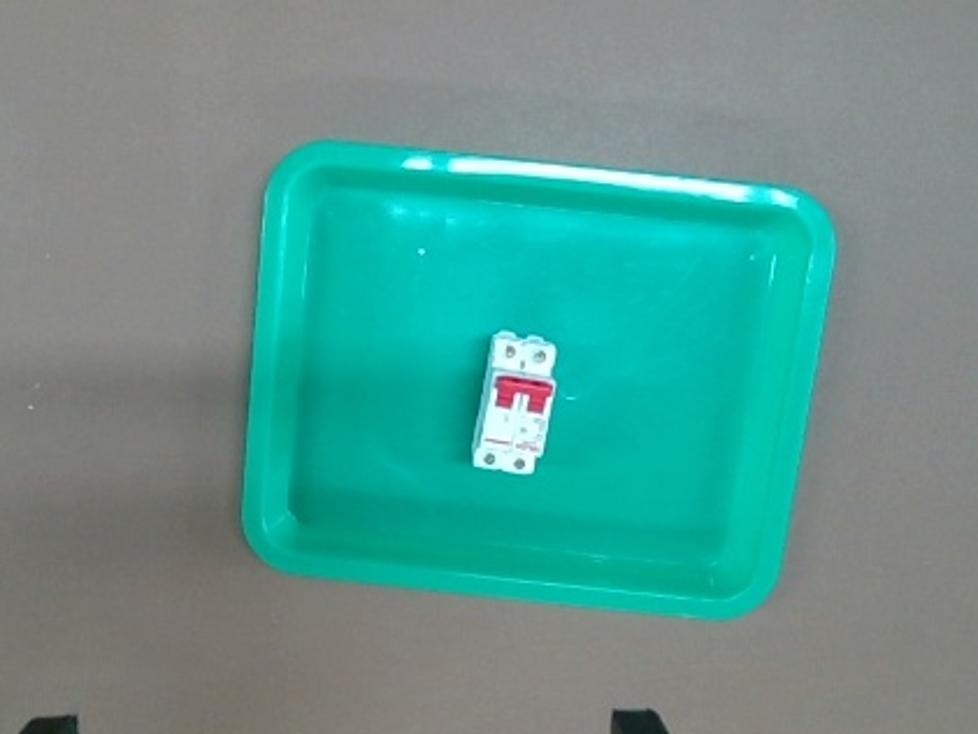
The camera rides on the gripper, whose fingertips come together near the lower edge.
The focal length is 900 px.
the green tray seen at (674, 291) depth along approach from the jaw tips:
39.4 centimeters
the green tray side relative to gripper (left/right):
right
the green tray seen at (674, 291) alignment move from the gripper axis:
17.9 centimeters right, 8.1 centimeters up
